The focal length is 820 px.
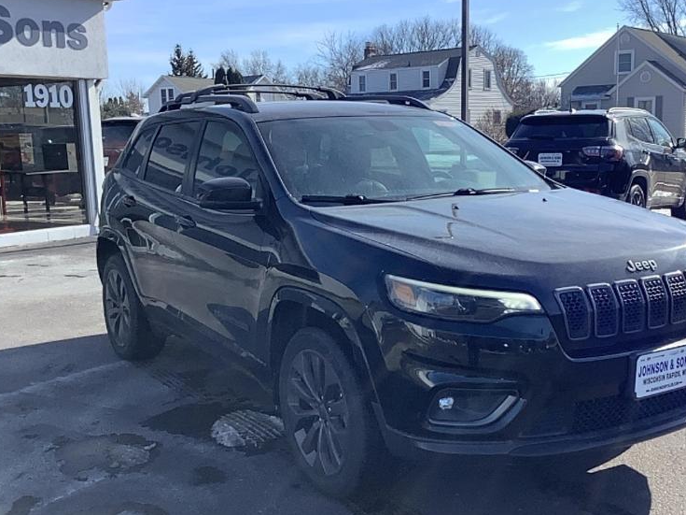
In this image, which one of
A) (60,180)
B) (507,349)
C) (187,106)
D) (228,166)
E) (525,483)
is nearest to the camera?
(507,349)

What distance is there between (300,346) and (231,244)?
33.4 inches

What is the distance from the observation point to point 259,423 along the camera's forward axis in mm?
4729

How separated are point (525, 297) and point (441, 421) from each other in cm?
57

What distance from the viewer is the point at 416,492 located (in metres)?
3.77

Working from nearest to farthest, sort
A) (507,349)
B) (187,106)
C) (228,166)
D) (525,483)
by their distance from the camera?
(507,349) → (525,483) → (228,166) → (187,106)

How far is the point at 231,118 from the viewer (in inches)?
185

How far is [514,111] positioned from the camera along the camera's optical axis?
56.1 m

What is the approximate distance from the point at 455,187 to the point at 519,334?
5.24ft

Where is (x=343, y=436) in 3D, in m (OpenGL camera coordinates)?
(0.00, -0.77, -3.52)

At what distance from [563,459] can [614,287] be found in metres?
0.69

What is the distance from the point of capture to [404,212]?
386 cm

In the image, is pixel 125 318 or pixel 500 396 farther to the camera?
pixel 125 318

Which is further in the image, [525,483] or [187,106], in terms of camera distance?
[187,106]

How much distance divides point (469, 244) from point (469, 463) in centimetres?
87

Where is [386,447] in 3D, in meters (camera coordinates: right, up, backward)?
(0.18, -0.77, -3.31)

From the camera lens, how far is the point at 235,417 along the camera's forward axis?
4.85 metres

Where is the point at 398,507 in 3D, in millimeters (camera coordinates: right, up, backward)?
(247, -1121, -3626)

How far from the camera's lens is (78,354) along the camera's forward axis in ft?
20.9

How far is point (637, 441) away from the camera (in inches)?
126

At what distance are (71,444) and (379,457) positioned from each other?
1980 mm

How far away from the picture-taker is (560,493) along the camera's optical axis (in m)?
3.69

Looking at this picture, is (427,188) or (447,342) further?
(427,188)
